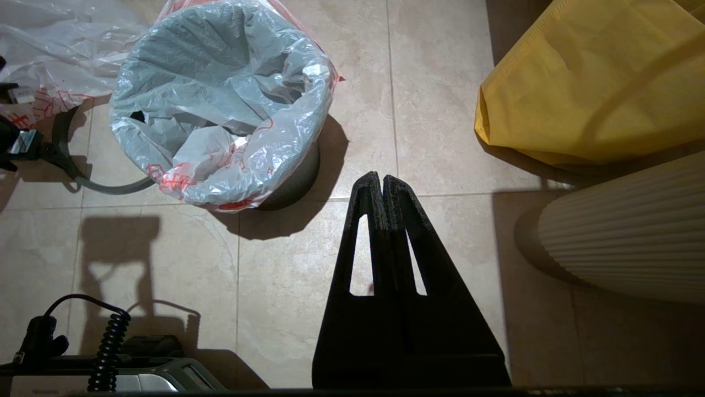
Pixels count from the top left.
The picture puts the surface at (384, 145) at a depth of 69.3cm.
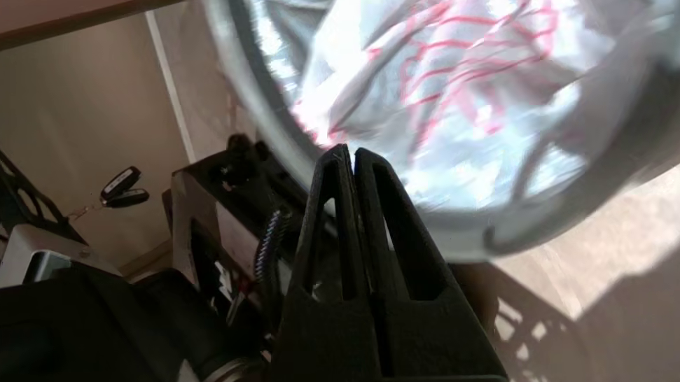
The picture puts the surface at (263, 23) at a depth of 28.7cm.
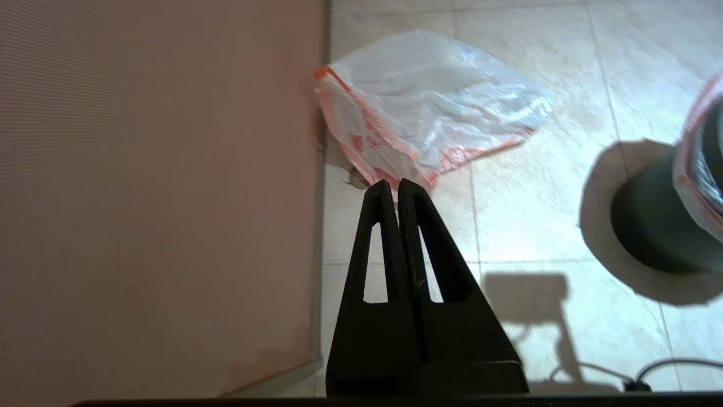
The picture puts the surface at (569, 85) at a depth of 77.4cm.
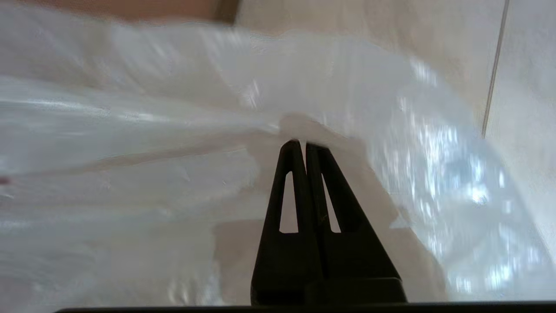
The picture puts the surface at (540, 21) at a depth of 25.6cm.
